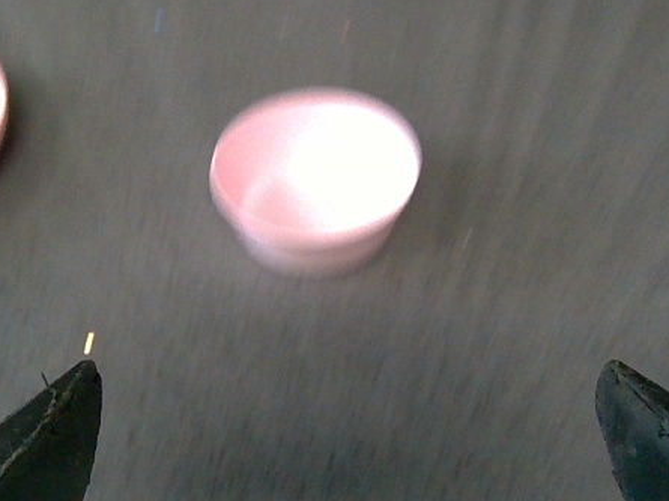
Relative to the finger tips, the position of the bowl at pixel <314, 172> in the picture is higher.
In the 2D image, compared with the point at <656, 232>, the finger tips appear lower.
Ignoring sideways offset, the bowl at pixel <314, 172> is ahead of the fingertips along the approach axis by 287 mm.
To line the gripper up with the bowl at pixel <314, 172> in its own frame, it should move 1 mm to the right and 86 mm down.
